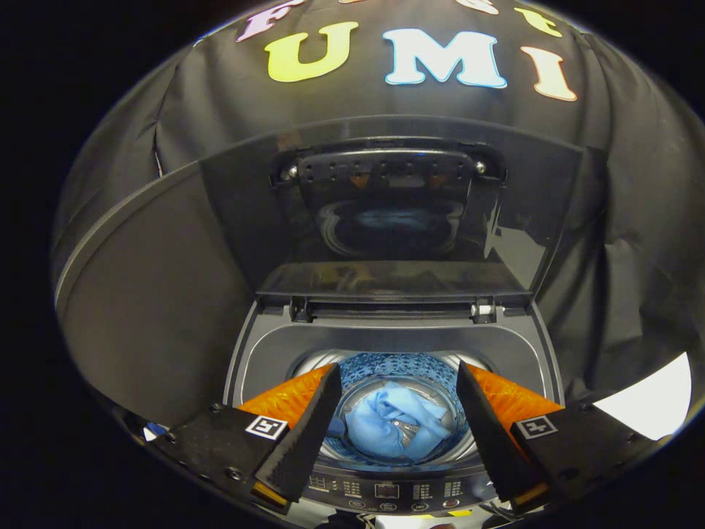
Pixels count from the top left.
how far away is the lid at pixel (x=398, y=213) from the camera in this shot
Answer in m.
About 0.212 m
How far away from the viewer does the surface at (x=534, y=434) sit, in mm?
About 42 mm
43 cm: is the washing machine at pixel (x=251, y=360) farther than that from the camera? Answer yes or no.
No
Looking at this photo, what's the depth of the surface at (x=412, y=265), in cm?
About 25.2 cm
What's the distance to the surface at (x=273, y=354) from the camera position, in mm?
About 304 mm
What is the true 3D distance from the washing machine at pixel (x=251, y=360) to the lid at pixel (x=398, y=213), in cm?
About 26.9 cm
